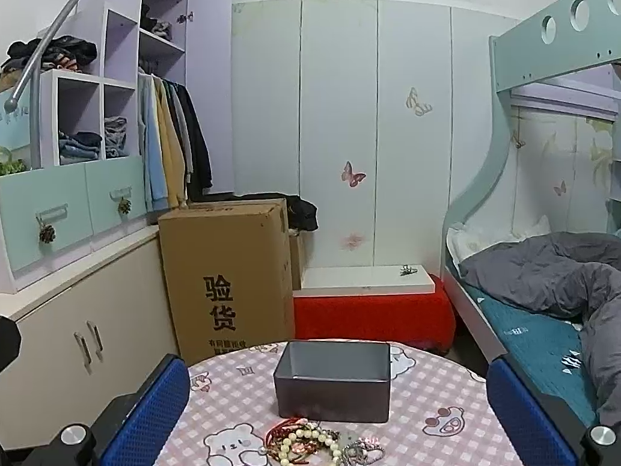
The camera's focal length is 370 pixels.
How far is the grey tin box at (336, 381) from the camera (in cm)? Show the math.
Real span: about 13.7 cm
Opposite edges: (274, 380), (389, 382)
Span in pixels = sqrt((389 - 274)^2 + (382 - 380)^2) = 115 px
Depth = focal length * real span / span in pixels = 370 * 13.7 / 115 = 44.1 cm
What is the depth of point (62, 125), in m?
0.99
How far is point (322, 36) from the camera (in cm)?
166.3
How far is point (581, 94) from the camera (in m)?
1.64
